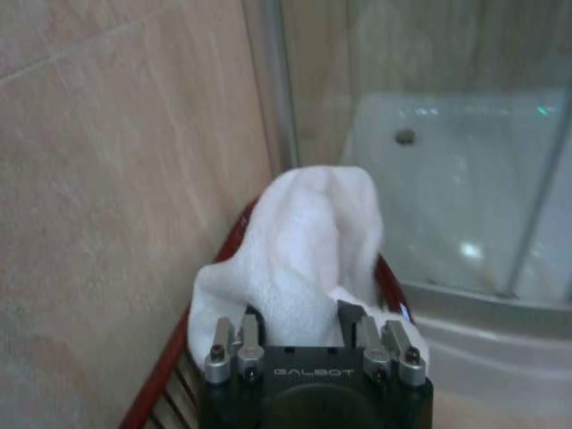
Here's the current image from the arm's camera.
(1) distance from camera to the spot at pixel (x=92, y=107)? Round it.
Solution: About 23cm.
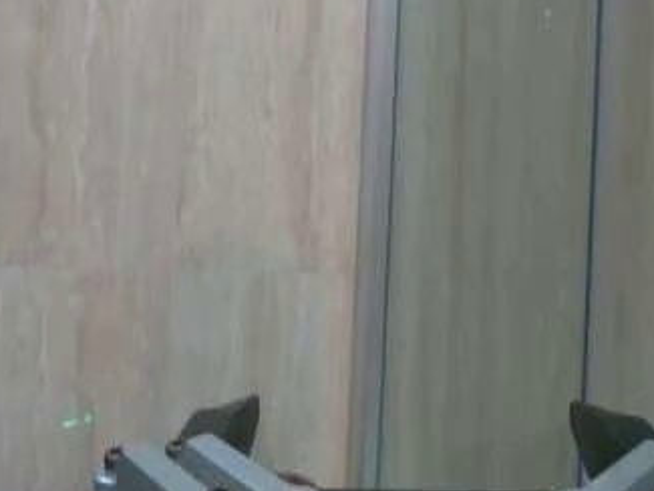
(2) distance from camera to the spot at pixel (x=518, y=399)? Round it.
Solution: About 69cm.
